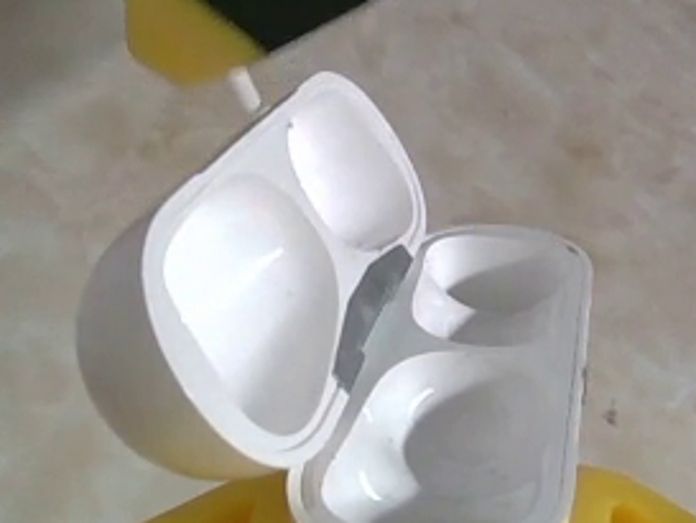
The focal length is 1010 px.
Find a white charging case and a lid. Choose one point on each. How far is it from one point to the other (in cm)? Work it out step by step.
White charging case: pixel (276, 322), depth: about 8.3 cm
Lid: pixel (271, 264), depth: about 8.6 cm
Gap across the image: about 0.5 cm
Depth gap = 8.6 - 8.3 = 0.3 cm
Distance = sqrt(gap across the image^2 + depth gap^2) = sqrt(0.5^2 + 0.3^2) = 0.6 cm
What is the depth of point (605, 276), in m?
0.382
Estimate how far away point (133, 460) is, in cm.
24.6
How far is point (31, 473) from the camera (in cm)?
23.3
